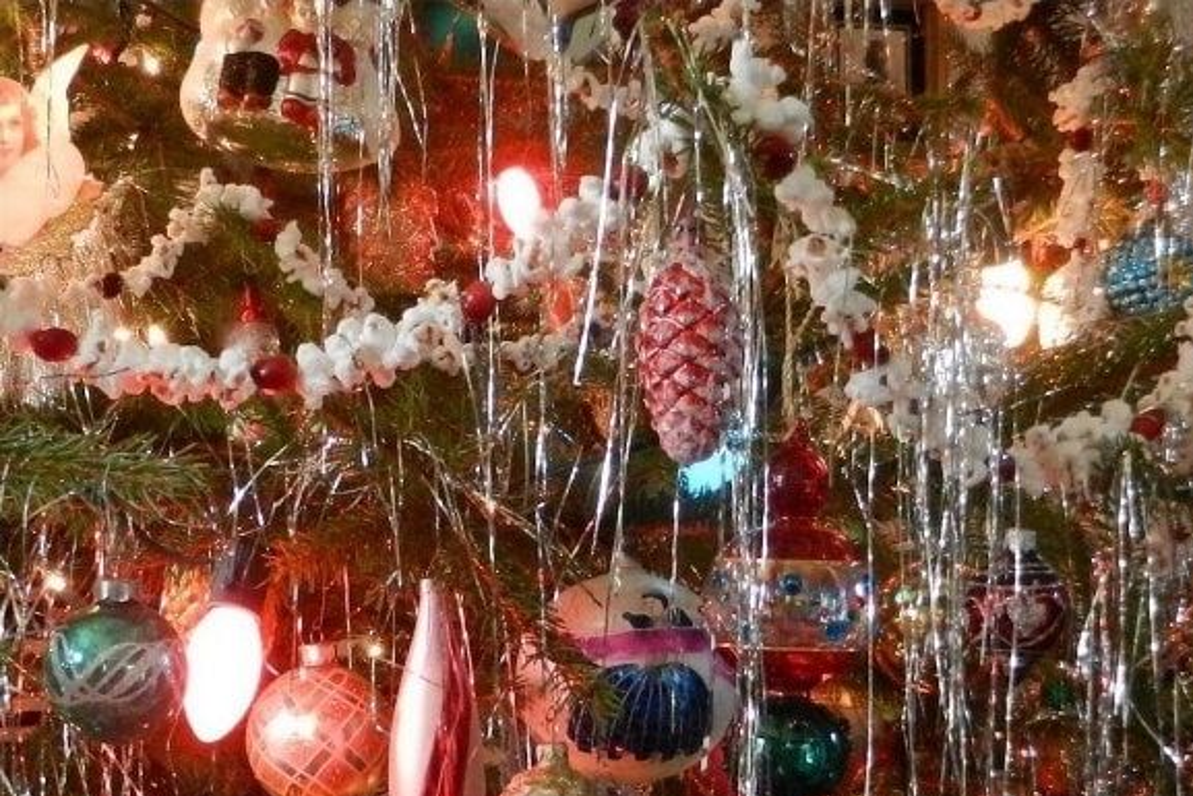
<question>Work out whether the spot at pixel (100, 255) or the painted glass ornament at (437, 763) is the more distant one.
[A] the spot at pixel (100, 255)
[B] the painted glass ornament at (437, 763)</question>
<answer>A</answer>
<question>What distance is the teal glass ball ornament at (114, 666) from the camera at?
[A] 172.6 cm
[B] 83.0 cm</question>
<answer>B</answer>
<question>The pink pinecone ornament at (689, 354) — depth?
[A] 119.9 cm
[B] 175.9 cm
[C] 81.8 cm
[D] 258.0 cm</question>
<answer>C</answer>
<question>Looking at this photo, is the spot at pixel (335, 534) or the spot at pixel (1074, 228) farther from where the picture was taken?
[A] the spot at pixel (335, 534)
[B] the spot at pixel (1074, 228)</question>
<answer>B</answer>
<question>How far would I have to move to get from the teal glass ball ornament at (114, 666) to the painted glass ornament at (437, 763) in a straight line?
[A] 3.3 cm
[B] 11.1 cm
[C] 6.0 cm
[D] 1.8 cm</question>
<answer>B</answer>
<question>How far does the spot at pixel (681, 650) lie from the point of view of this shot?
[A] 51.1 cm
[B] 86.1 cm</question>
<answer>B</answer>
